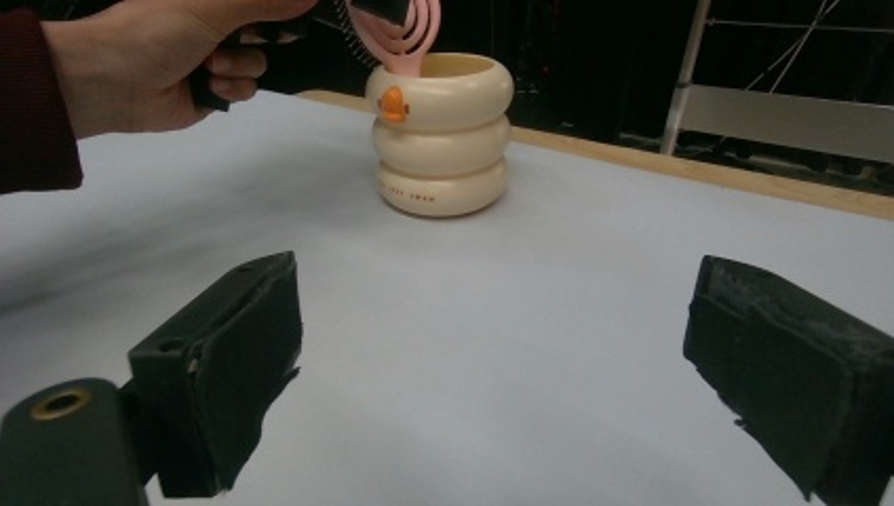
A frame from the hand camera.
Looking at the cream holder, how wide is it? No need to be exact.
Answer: roughly 10 cm
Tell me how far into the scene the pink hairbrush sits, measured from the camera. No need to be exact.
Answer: roughly 31 cm
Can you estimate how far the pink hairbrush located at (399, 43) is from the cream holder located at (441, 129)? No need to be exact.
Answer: roughly 7 cm
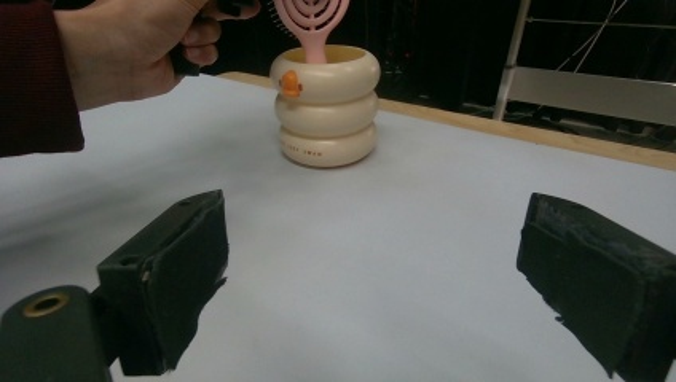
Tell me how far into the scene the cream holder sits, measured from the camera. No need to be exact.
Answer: roughly 30 cm
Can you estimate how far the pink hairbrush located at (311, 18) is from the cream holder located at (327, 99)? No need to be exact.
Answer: roughly 7 cm
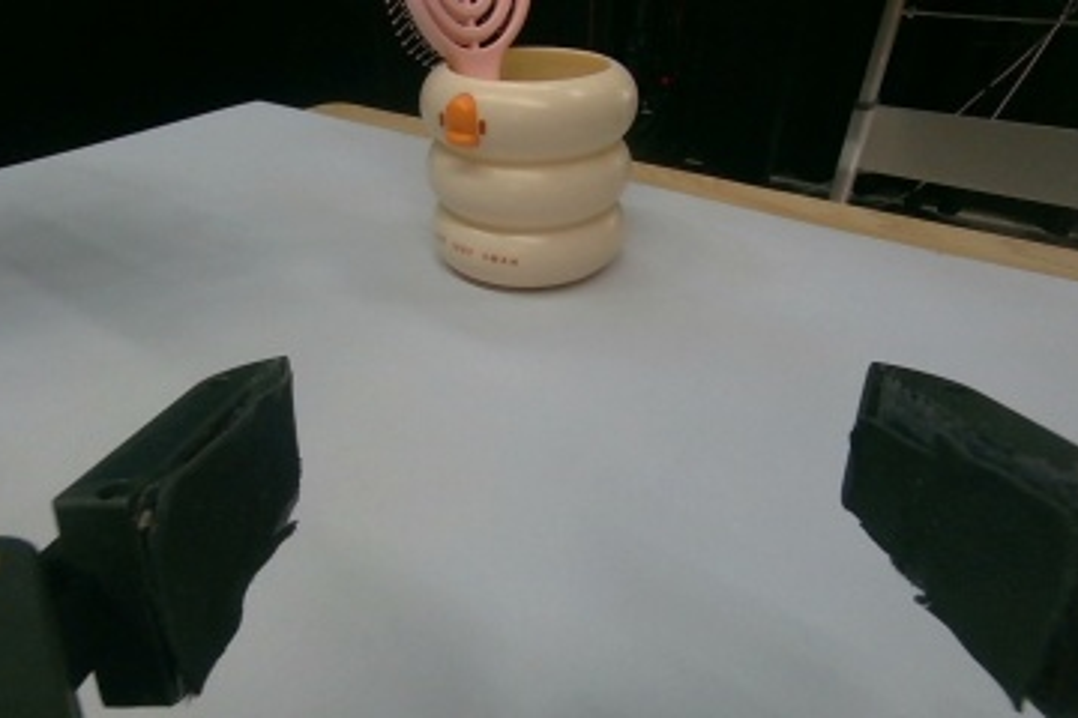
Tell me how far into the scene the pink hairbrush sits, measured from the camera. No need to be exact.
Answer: roughly 28 cm
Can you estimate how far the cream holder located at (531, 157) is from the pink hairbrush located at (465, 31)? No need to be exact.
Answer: roughly 6 cm
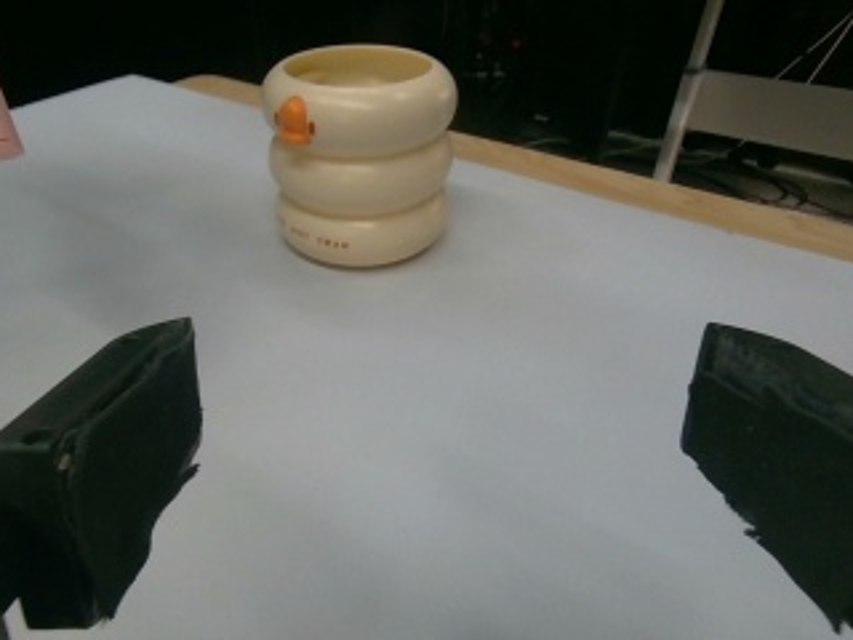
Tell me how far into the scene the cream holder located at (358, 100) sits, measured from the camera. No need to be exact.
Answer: roughly 27 cm
